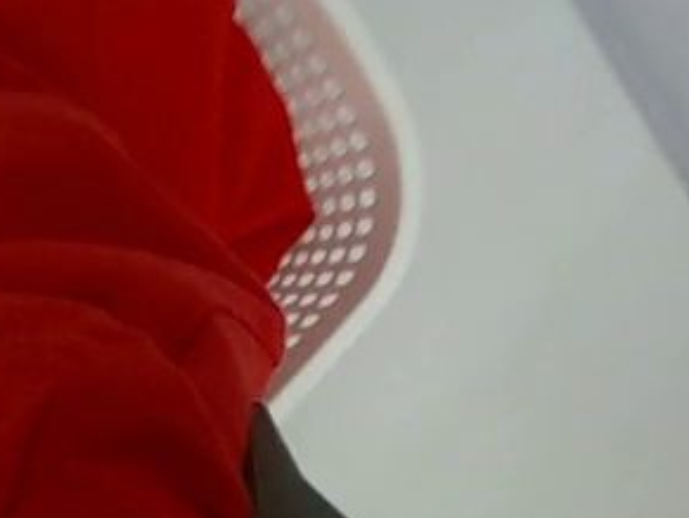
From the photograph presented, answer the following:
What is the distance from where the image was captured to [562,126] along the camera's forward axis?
1.736 feet

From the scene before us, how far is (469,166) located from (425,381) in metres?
0.115

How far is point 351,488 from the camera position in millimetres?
446

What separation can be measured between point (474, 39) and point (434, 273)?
127 mm

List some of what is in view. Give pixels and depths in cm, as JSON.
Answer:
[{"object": "white perforated plastic basket", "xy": [349, 88], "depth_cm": 37.4}]

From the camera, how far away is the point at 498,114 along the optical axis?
19.96 inches

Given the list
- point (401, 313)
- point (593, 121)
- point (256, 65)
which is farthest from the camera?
point (593, 121)

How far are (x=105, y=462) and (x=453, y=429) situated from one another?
39.5 cm

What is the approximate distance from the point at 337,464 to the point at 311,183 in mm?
138

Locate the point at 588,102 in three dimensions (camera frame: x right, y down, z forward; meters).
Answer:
(0.134, -0.087, 0.540)

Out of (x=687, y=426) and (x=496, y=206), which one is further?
(x=687, y=426)

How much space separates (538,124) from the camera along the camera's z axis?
52.0 cm

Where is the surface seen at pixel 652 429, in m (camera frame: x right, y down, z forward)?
(0.175, 0.098, 0.547)

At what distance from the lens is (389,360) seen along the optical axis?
46.2 cm

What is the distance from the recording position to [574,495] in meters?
0.514

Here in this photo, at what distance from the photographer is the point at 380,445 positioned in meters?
0.455

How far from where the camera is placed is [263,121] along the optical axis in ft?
1.225

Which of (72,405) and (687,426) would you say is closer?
(72,405)
